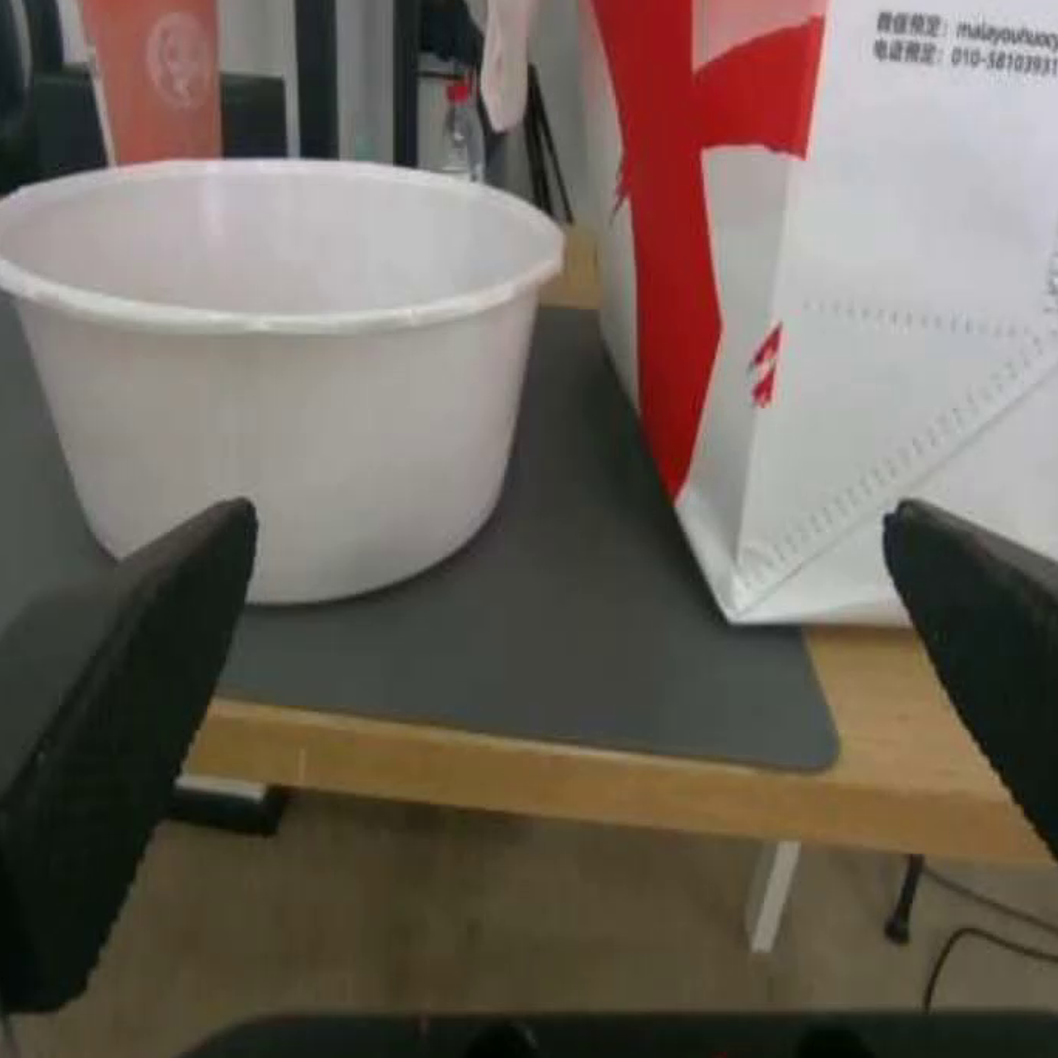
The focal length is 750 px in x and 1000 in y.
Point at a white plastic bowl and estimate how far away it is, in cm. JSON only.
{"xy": [296, 336], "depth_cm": 22.0}
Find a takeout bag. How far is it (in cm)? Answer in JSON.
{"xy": [919, 208], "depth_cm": 23.6}
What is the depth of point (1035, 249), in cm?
24.0
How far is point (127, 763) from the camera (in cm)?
8.4
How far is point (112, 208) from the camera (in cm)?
35.7
